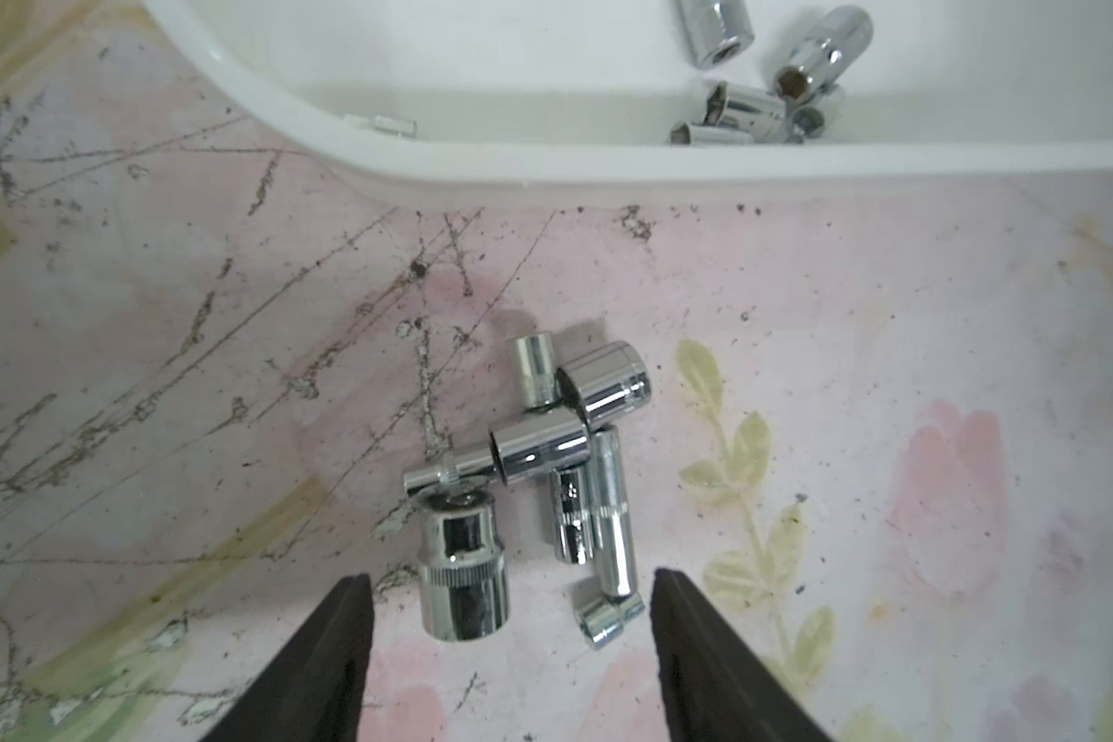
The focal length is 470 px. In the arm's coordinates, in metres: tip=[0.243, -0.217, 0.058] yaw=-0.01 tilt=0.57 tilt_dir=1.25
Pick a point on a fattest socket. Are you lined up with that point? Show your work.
Fattest socket: at (463, 565)
Spot straight below the gripper: (494, 553)
Offset right in the image ≈ -0.009 m
Offset up in the image ≈ -0.002 m
Image right, in the arm's axes = (cos(yaw), sin(yaw)) = (cos(-0.01), sin(-0.01)) = (1.000, -0.010)
Image up, in the arm's axes = (-sin(yaw), cos(yaw)) = (0.010, 1.000)
Move = offset right * image right + offset up * image up = -0.009 * (1.000, -0.010) + (-0.002) * (0.010, 1.000) = (-0.009, -0.002) m
New position = tip + move = (0.243, -0.217) + (-0.009, -0.002) = (0.234, -0.219) m
Length of the move = sqrt((-0.009)^2 + (-0.002)^2) = 0.009 m
Lined up (within 0.02 m)? 0.009 < 0.02, so yes
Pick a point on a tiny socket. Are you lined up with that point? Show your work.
Tiny socket: at (603, 624)
Spot straight below the gripper: (494, 553)
Offset right in the image ≈ 0.033 m
Offset up in the image ≈ -0.025 m
Image right, in the arm's axes = (cos(yaw), sin(yaw)) = (cos(-0.01), sin(-0.01)) = (1.000, -0.010)
Image up, in the arm's axes = (-sin(yaw), cos(yaw)) = (0.010, 1.000)
Move = offset right * image right + offset up * image up = 0.033 * (1.000, -0.010) + (-0.025) * (0.010, 1.000) = (0.033, -0.025) m
New position = tip + move = (0.243, -0.217) + (0.033, -0.025) = (0.276, -0.242) m
Length of the move = sqrt(0.033^2 + (-0.025)^2) = 0.041 m
Lined up (within 0.02 m)? 0.041 >= 0.02, so no
